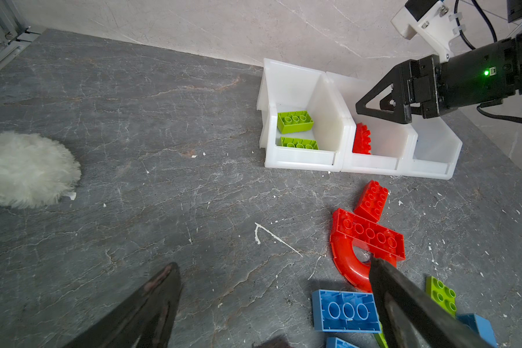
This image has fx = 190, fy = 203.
To line the gripper up with the lime green brick at <443, 295> in its own frame, it must move 16.1 centimetres down.
The lateral correction needed for the lime green brick at <443, 295> is to the right.
The straight-line distance between the gripper tips and the blue lego at <345, 311> is 15.8 centimetres.
In the gripper's forward direction, the gap from the tips to the lime green brick at <443, 295> measures 8.8 centimetres.
